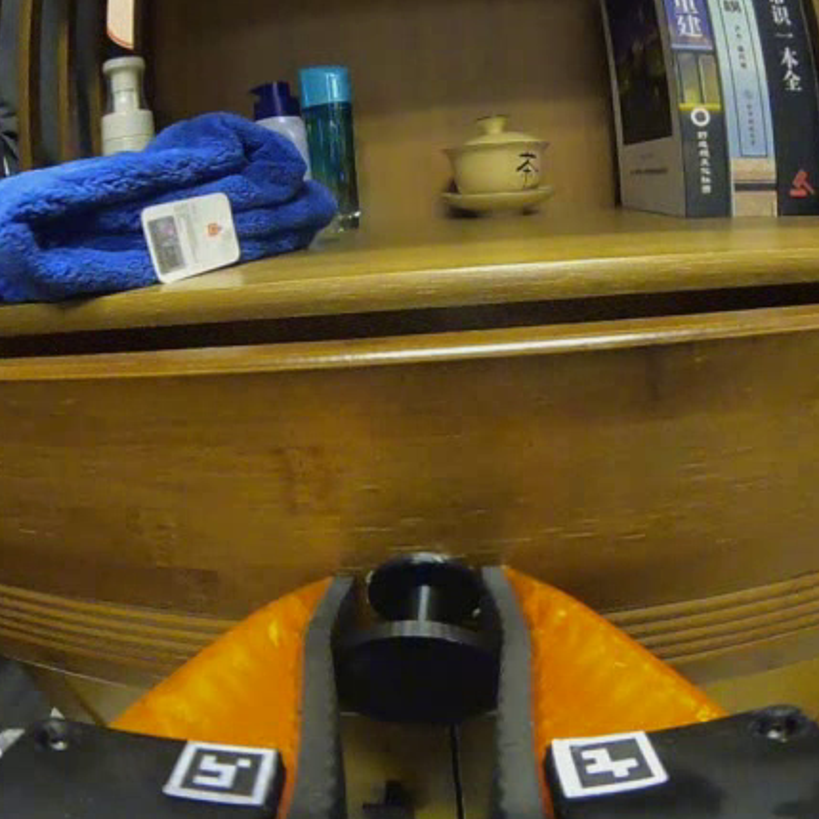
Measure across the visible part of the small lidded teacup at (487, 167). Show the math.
Real size: about 7.5 cm
Endpoints: (451, 167), (545, 167)
Size in the image = 545 - 451 = 94 px
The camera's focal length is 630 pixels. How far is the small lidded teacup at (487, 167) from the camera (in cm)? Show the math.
Distance = focal length * real size / size in the image = 630 * 7.5 / 94 = 50.3 cm
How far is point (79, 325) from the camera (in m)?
0.23
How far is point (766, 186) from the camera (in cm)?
36.2
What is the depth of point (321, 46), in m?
0.54
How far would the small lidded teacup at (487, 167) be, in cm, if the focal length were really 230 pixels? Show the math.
Distance = focal length * real size / size in the image = 230 * 7.5 / 94 = 18.4 cm
